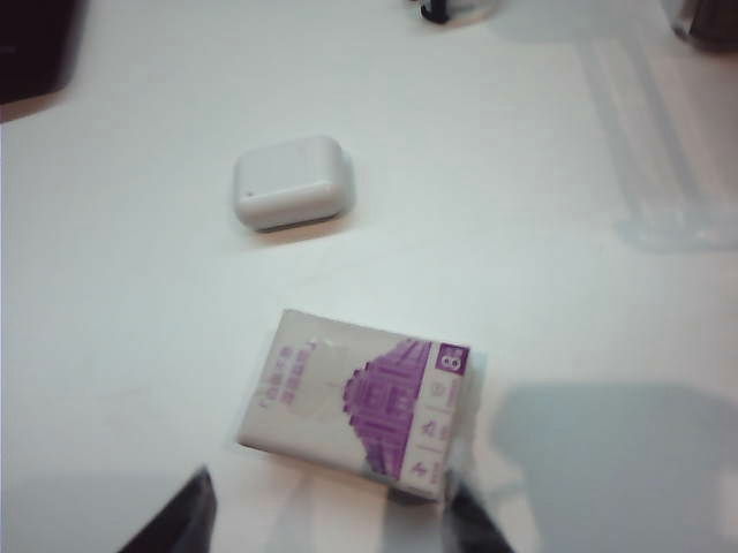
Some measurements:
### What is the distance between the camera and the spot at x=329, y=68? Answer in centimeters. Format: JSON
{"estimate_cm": 30.5}

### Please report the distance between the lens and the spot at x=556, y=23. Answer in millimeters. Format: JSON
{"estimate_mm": 287}

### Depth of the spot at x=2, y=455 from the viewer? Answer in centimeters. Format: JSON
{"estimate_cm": 23.6}

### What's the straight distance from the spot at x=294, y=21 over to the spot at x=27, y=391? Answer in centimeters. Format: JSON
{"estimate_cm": 25.6}

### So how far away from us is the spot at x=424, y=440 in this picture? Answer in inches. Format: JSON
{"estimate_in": 6.6}

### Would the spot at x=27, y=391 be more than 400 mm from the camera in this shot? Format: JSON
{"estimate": false}

